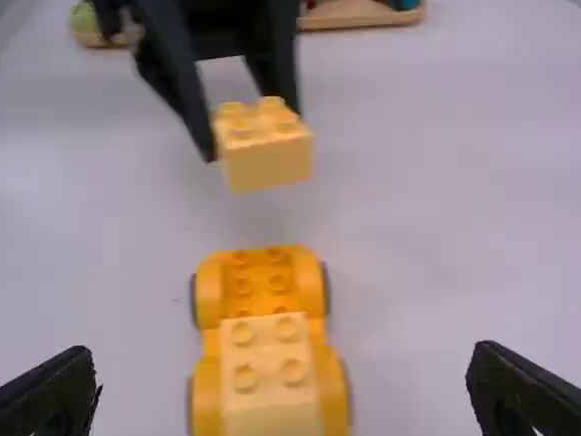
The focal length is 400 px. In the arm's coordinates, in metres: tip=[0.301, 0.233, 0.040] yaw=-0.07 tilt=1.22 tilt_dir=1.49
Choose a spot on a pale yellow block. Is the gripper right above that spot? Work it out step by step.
Pale yellow block: pixel (272, 408)
Spot straight below the gripper: (283, 422)
Gap right in the picture ≈ -0.003 m
Gap up in the picture ≈ 0.004 m
Picture right, in the arm's axes = (cos(yaw), sin(yaw)) = (cos(-0.07), sin(-0.07)) = (0.998, -0.070)
Picture up, in the arm's axes = (-sin(yaw), cos(yaw)) = (0.070, 0.998)
Move = gap right × picture right + gap up × picture up = -0.003 × (0.998, -0.070) + 0.004 × (0.070, 0.998) = (-0.003, 0.004) m
New position = tip + move = (0.301, 0.233) + (-0.003, 0.004) = (0.298, 0.237) m
Length of the move = √((-0.003)² + 0.004²) = 0.005 m
Lined up (within 0.02 m)? 0.005 < 0.02, so yes
